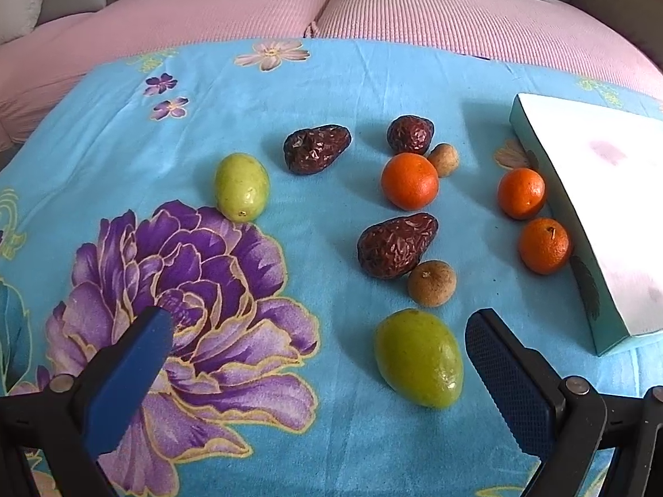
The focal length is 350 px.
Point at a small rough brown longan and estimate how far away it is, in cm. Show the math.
Position in the image: (431, 283)
Endpoints: (414, 301), (450, 265)
Apparent size = √((450 - 414)² + (301 - 265)²) = 51 px
Actual size ≈ 2.7 cm
Depth = focal length × actual size / apparent size = 350 × 2.7 / 51 = 18.5 cm
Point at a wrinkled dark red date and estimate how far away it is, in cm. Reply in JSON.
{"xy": [397, 244], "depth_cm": 18.0}
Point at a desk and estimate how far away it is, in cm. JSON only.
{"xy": [196, 123], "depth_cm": 30.1}
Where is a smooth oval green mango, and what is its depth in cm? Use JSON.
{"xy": [418, 358], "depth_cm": 13.7}
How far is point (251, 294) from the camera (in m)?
0.189
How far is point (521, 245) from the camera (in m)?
0.188
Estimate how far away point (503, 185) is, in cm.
21.4
